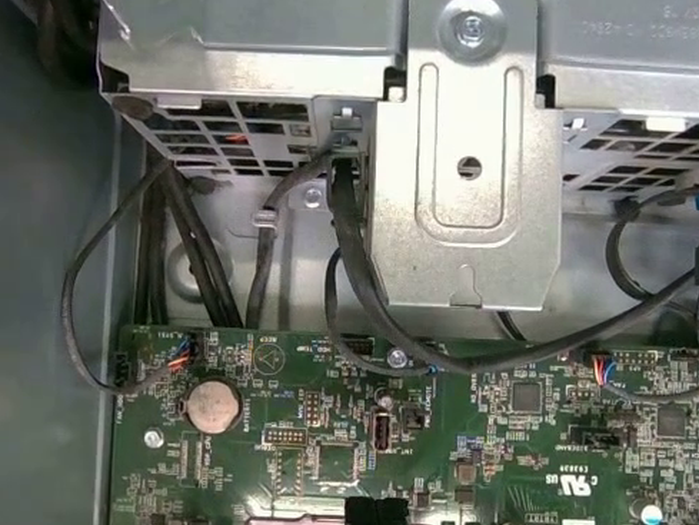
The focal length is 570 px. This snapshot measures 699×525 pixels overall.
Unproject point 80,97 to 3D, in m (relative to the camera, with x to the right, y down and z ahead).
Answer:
(-0.090, -0.055, 0.190)

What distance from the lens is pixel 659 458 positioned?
221 mm

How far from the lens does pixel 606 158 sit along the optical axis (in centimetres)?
19.3

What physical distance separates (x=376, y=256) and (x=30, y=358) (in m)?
0.105

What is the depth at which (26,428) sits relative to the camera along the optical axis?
15.8cm

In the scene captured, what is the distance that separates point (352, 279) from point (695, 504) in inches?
6.87

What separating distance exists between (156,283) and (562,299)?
17.1 centimetres

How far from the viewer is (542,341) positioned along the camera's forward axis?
0.238 metres

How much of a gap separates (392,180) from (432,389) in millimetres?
106

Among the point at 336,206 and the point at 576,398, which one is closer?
the point at 336,206

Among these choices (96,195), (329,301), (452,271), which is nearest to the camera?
(452,271)

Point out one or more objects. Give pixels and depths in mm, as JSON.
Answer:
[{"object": "coin battery", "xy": [209, 405], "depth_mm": 213}, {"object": "metal drive cage", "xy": [462, 138], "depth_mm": 148}]

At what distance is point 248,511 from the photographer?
210mm

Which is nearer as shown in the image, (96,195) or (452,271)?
(452,271)

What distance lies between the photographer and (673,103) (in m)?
0.153

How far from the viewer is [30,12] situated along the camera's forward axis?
15.6 cm

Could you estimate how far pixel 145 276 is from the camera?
9.25 inches

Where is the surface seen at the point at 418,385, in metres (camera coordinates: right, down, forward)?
(0.027, 0.049, 0.222)
